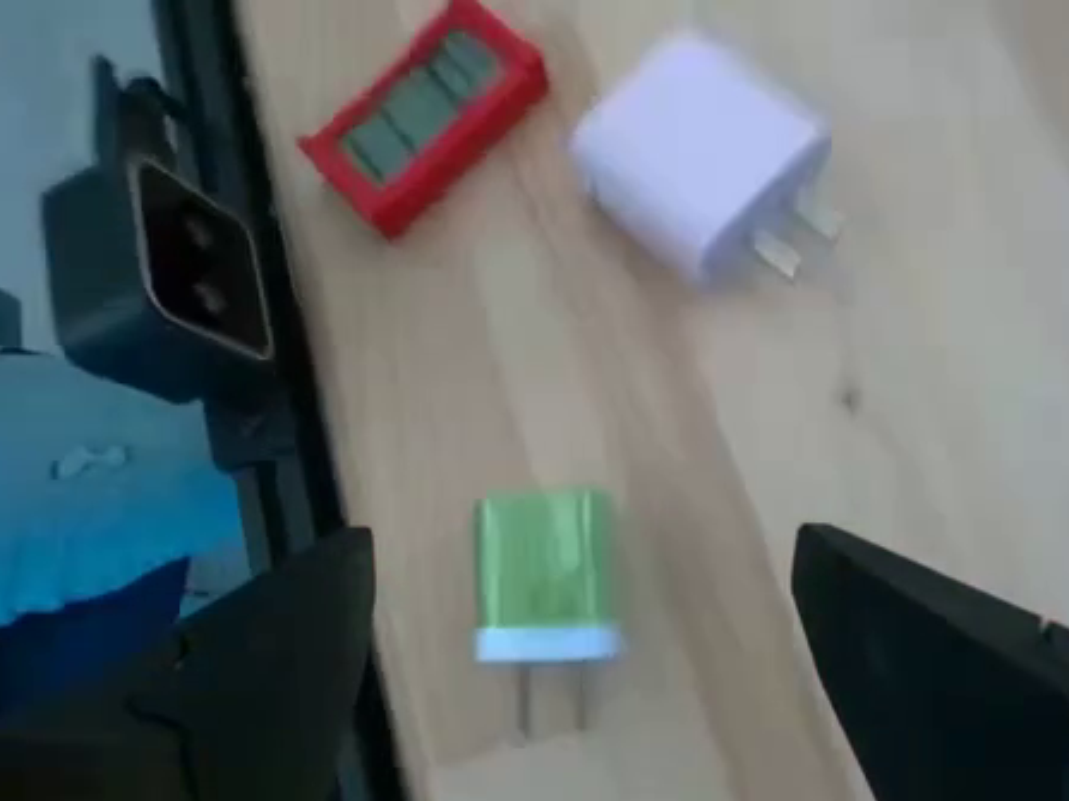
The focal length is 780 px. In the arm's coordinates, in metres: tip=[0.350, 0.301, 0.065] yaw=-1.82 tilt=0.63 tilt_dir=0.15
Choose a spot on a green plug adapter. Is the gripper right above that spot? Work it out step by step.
Green plug adapter: at (542, 571)
Spot straight below the gripper: (655, 573)
Gap right in the picture ≈ -0.020 m
Gap up in the picture ≈ -0.001 m
Picture right, in the arm's axes = (cos(yaw), sin(yaw)) = (cos(-1.82), sin(-1.82)) = (-0.247, -0.969)
Picture up, in the arm's axes = (-sin(yaw), cos(yaw)) = (0.969, -0.247)
Move = gap right · picture right + gap up · picture up = -0.020 · (-0.247, -0.969) + (-0.001) · (0.969, -0.247) = (0.004, 0.020) m
New position = tip + move = (0.350, 0.301) + (0.004, 0.020) = (0.354, 0.321) m
Distance to move = √(0.004² + 0.020²) = 0.02040 m
Lined up (within 0.02 m)? 0.02040 ≥ 0.02, so no
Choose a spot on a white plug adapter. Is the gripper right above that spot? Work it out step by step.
White plug adapter: at (698, 149)
Spot straight below the gripper: (655, 573)
Gap right in the picture ≈ 0.015 m
Gap up in the picture ≈ 0.091 m
Picture right, in the arm's axes = (cos(yaw), sin(yaw)) = (cos(-1.82), sin(-1.82)) = (-0.247, -0.969)
Picture up, in the arm's axes = (-sin(yaw), cos(yaw)) = (0.969, -0.247)
Move = gap right · picture right + gap up · picture up = 0.015 · (-0.247, -0.969) + 0.091 · (0.969, -0.247) = (0.084, -0.037) m
New position = tip + move = (0.350, 0.301) + (0.084, -0.037) = (0.434, 0.264) m
Distance to move = √(0.084² + (-0.037)²) = 0.092 m
Lined up (within 0.02 m)? 0.092 ≥ 0.02, so no
